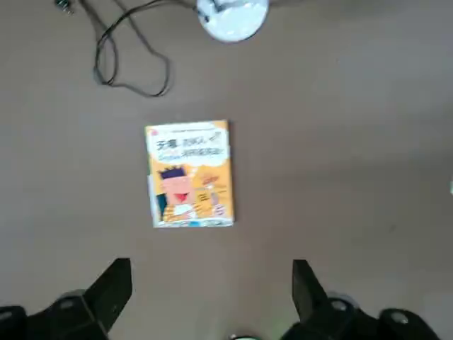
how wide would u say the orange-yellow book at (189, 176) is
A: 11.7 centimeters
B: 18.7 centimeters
B
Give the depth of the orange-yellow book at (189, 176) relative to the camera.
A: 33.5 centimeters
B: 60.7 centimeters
B
